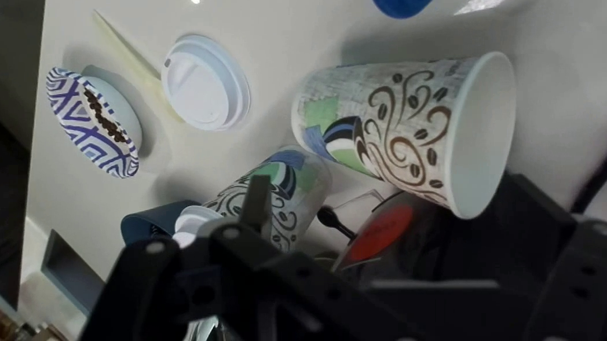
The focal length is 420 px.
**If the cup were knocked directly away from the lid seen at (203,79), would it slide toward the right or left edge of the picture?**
Right

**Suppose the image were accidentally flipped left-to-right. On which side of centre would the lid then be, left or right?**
Right

